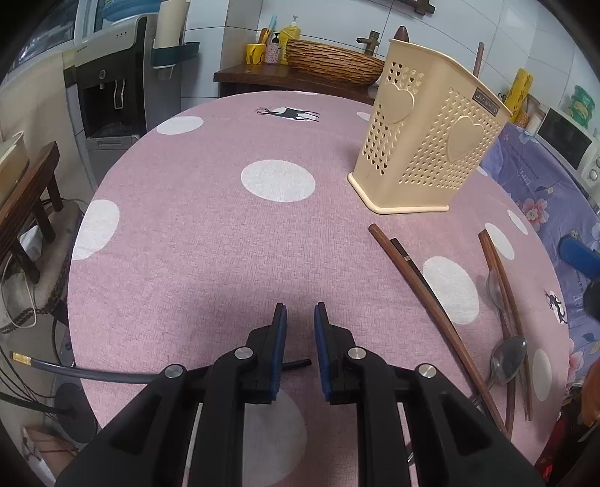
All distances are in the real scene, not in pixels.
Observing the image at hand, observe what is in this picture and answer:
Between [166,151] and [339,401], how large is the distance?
279 millimetres

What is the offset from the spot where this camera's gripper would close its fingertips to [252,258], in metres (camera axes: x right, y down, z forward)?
(-0.031, -0.030, 0.020)

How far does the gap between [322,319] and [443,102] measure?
0.545 ft

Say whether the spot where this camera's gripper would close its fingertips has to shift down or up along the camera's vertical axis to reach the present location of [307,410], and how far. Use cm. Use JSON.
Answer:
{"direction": "down", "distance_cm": 4.8}

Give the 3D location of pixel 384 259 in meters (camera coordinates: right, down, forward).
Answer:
(0.066, 0.007, 0.173)

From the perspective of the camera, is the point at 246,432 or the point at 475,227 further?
the point at 475,227

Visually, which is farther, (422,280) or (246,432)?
(422,280)

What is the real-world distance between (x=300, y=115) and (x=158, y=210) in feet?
0.945

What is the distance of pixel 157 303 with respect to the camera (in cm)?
11.7

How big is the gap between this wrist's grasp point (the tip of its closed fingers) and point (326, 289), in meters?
0.026

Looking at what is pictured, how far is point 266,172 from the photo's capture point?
21.4cm

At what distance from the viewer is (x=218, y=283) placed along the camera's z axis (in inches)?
5.29

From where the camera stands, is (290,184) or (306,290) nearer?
(306,290)

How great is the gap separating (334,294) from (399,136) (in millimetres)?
131

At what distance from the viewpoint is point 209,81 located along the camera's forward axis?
630 mm

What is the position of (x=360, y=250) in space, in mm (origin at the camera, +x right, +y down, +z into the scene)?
(46, -1, 174)

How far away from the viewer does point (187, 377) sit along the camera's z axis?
67 mm

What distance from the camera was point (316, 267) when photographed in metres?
0.156

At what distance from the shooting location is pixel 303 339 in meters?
0.123

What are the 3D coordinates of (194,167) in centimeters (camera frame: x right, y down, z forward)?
(-10.6, -8.4, 20.1)

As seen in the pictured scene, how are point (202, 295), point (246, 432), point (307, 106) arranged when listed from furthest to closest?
point (307, 106) → point (202, 295) → point (246, 432)

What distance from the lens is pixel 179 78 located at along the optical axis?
0.593 metres

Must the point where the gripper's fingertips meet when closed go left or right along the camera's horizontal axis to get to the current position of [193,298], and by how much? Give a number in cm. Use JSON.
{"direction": "left", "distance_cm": 6.4}

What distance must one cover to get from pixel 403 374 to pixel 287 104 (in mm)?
441

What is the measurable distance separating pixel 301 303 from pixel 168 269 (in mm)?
89

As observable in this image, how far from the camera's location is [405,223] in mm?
207

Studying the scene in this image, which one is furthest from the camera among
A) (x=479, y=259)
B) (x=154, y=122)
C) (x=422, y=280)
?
(x=154, y=122)
